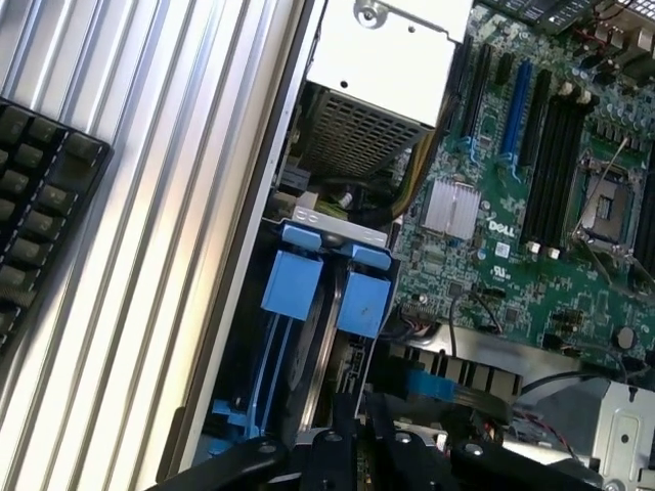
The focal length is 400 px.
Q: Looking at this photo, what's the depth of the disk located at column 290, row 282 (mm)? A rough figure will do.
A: 171
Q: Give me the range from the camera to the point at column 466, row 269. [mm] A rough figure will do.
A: 339
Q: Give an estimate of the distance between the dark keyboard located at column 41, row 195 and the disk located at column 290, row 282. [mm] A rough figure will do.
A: 200
